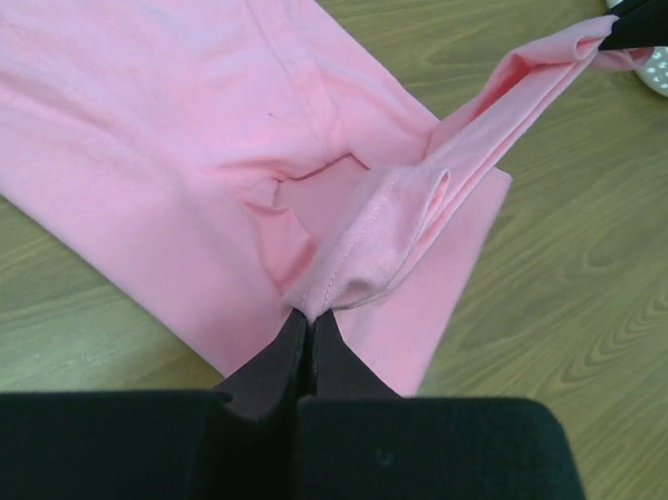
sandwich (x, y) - No sandwich in view
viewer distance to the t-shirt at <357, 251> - 14.2 centimetres
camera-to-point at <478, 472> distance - 3.0 centimetres
